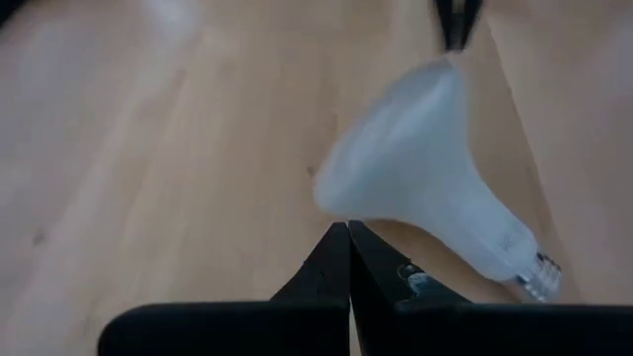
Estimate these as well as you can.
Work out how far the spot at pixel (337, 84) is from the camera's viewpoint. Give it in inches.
10.0
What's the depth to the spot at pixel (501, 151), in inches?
8.4
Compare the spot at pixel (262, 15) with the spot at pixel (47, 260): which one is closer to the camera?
spot at pixel (47, 260)
